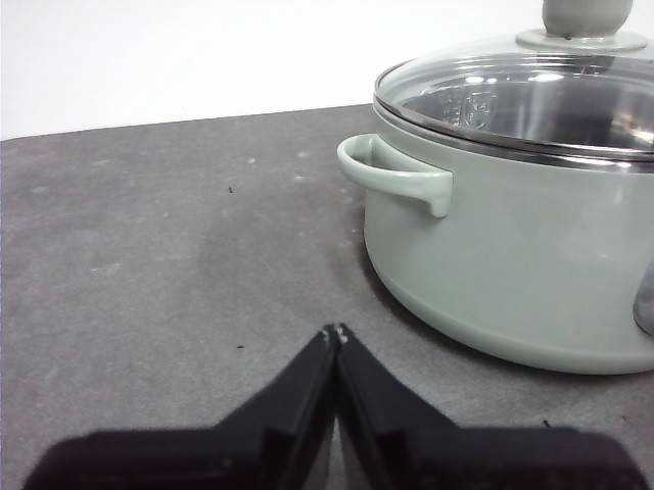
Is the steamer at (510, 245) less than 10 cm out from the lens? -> no
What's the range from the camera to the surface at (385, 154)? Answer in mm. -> 258 mm or so.
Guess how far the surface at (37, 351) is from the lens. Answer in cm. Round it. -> I'd say 30 cm.
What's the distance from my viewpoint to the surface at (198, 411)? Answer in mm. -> 258 mm from the camera.
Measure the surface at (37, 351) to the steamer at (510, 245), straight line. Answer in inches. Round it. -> Best guess: 12 in.
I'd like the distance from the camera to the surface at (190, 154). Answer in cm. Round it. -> 61 cm from the camera.
